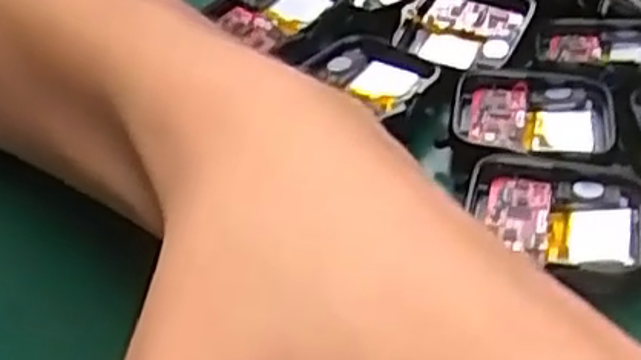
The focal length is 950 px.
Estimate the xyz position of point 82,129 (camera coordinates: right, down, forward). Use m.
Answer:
(-0.049, -0.011, 0.201)

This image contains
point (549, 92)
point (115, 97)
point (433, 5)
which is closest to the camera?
point (115, 97)

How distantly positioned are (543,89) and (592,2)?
0.051 metres

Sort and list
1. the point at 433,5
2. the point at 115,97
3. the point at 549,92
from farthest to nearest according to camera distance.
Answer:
the point at 433,5 → the point at 549,92 → the point at 115,97

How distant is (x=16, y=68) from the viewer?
0.705 ft

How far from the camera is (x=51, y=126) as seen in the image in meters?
0.211

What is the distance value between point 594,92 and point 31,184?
149 millimetres

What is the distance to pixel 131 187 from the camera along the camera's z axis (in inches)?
7.58

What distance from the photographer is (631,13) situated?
28.6cm

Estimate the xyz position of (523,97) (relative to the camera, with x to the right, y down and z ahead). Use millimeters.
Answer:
(56, -23, 259)

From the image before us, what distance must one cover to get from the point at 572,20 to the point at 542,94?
44 millimetres

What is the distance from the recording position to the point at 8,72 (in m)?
0.218

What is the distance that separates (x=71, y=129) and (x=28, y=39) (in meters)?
0.024

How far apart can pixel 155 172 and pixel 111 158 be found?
29 mm

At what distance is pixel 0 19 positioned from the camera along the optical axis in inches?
8.72

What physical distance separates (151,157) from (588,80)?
13.8cm

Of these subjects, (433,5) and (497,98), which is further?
(433,5)

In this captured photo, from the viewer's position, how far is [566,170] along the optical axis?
8.95 inches

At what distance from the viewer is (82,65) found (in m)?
0.198

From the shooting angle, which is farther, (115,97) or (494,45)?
(494,45)

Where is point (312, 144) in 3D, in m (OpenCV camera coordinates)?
(-0.001, -0.006, 0.159)

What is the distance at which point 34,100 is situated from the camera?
213mm
